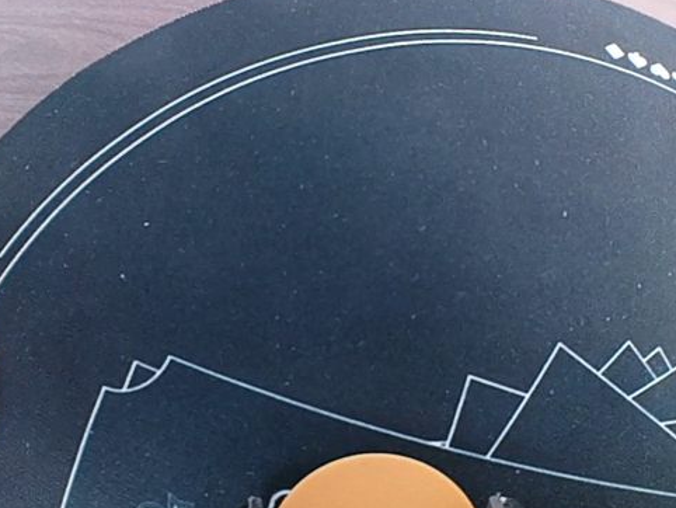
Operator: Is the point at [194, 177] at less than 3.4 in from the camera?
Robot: No
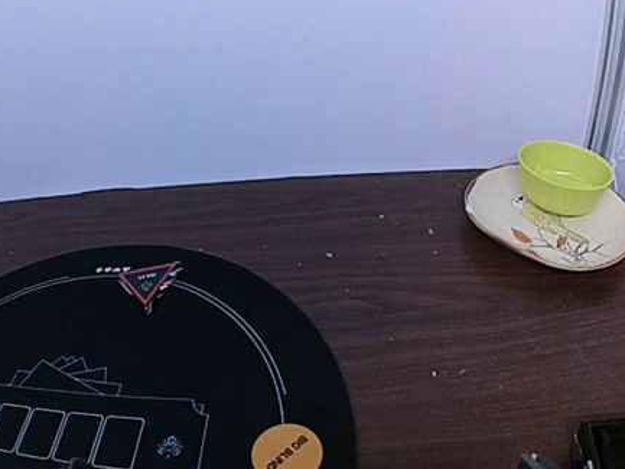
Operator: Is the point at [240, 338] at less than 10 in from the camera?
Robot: No
